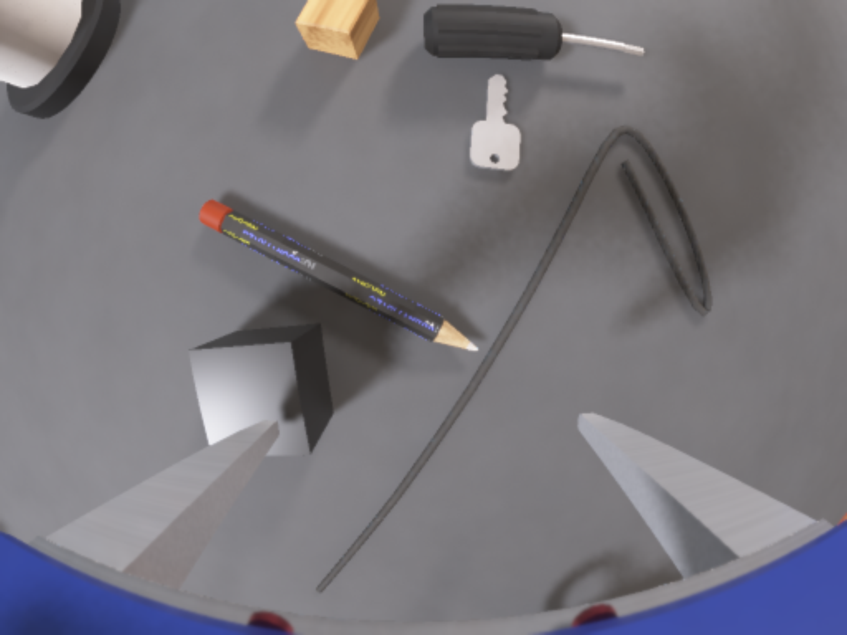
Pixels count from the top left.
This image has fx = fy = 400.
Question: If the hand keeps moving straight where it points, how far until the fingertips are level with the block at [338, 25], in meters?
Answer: 0.021

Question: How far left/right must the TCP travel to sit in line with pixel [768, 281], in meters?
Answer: right 0.178

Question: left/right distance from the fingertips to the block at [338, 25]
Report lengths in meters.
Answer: left 0.033

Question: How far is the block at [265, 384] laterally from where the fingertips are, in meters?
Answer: left 0.052

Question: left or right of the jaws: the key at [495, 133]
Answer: right

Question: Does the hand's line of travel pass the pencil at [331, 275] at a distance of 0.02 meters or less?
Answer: no

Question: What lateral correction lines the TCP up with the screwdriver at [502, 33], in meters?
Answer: right 0.027

